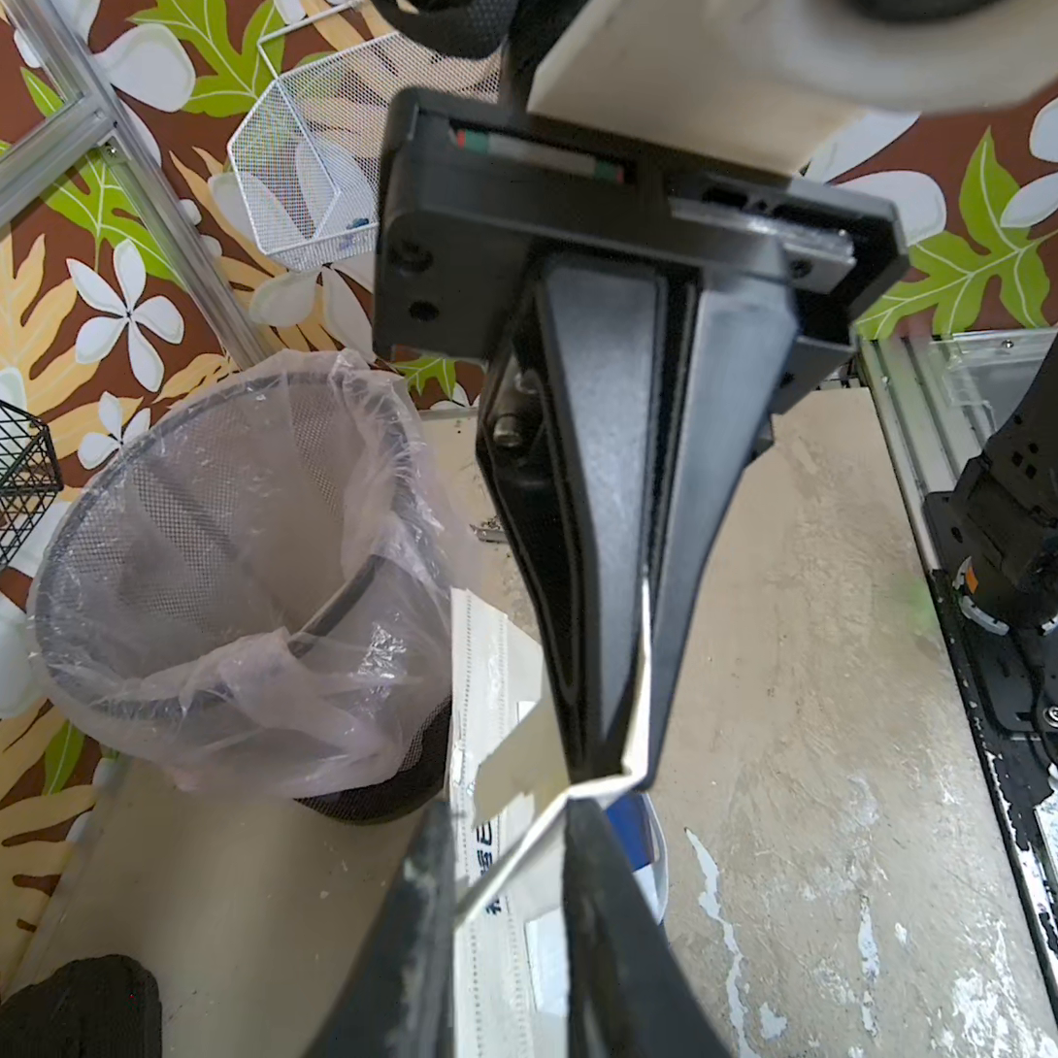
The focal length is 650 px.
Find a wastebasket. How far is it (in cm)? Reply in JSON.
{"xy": [237, 607], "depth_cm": 52.9}
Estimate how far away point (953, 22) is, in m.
0.06
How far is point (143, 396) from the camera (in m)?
0.70
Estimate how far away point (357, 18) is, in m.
0.56
